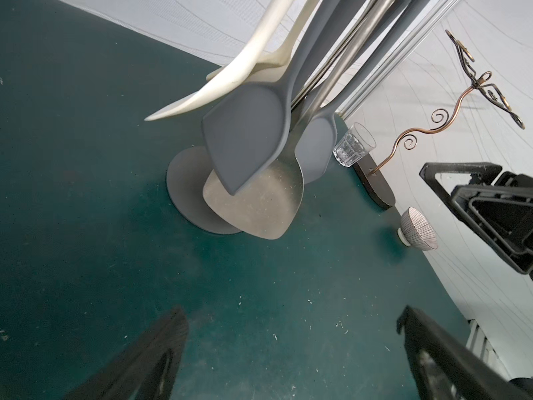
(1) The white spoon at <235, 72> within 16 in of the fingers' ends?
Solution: yes
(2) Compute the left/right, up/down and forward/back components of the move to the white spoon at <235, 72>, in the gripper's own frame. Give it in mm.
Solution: 51 mm left, 87 mm up and 154 mm forward.
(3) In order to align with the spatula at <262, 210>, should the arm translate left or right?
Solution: left
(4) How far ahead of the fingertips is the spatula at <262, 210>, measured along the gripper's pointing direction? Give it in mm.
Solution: 145 mm forward.
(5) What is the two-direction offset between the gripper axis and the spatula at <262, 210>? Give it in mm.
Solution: 35 mm left and 36 mm down.
